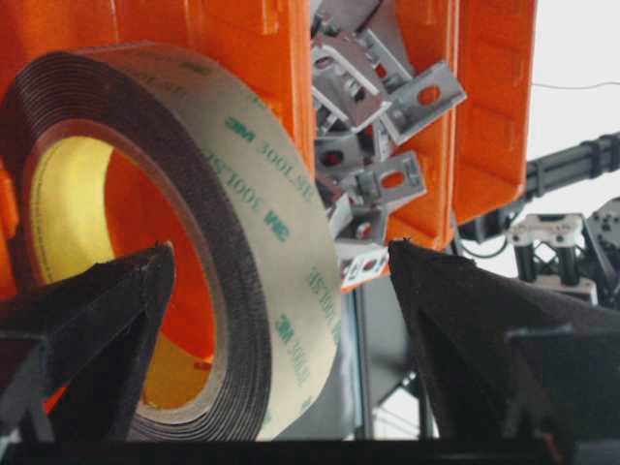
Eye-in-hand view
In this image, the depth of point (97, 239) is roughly 0.21 m.
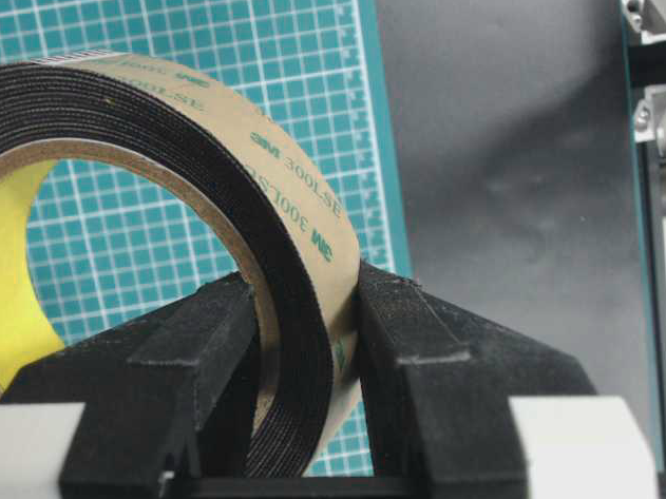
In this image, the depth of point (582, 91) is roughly 0.34 m.
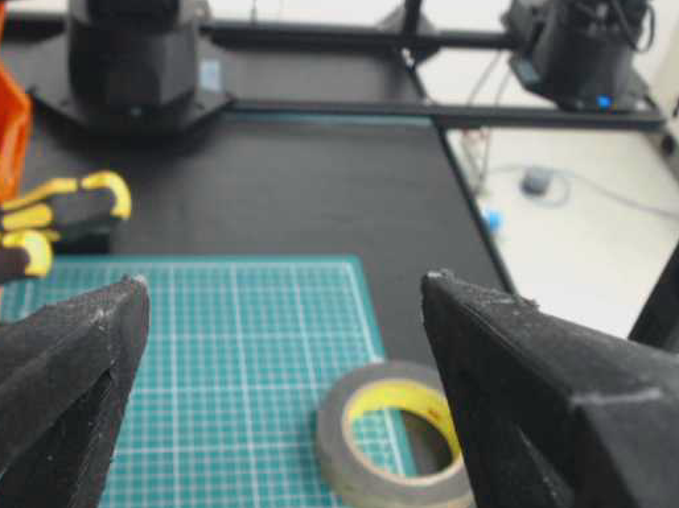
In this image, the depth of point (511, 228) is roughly 1.98 m.
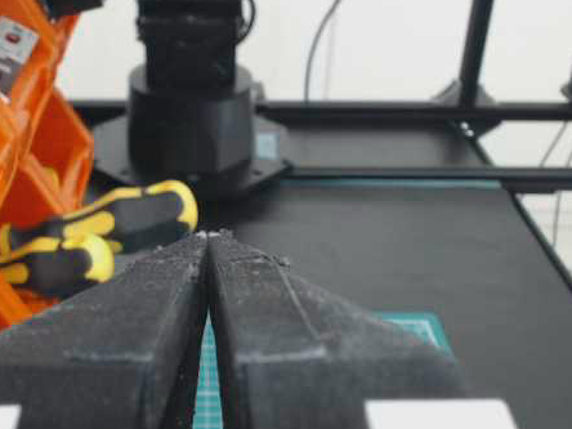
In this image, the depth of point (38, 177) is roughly 0.42 m.
